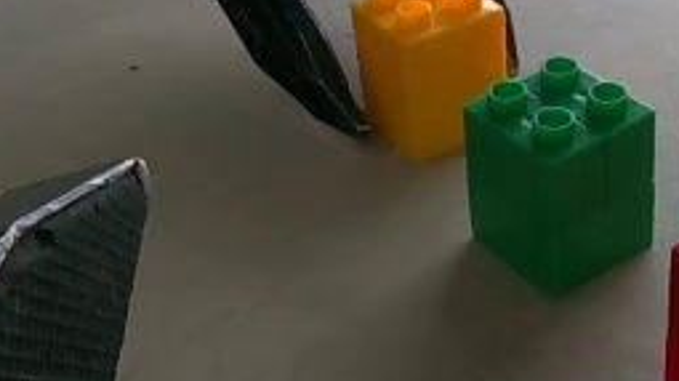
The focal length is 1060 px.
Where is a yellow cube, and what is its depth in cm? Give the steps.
Pixel: (427, 33)
Opposite edges: (359, 72), (507, 51)
Size in pixels = √((507 - 359)² + (72 - 51)²) = 149 px
Real size ≈ 4.0 cm
Distance from the camera = focal length × real size / size in pixels = 1060 × 4.0 / 149 = 28.5 cm
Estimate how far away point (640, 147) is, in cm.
23.1
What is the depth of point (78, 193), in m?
0.086
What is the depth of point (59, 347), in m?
0.079
